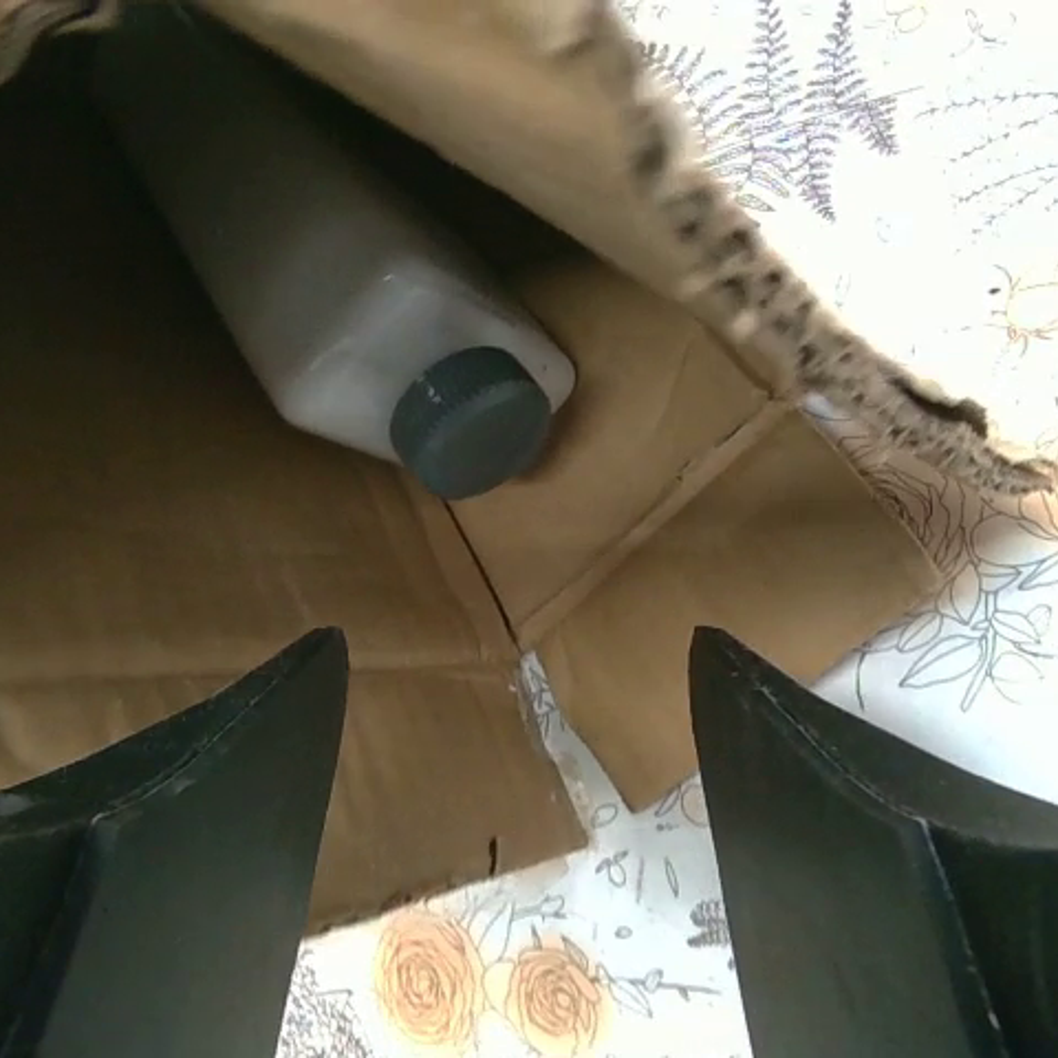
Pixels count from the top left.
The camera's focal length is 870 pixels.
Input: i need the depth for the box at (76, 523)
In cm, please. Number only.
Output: 16.2
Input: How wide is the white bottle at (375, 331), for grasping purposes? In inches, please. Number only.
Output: 1.8
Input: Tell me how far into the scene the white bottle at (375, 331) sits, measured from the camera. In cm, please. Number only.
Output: 18.2
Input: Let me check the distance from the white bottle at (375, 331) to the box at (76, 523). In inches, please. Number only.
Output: 2.7
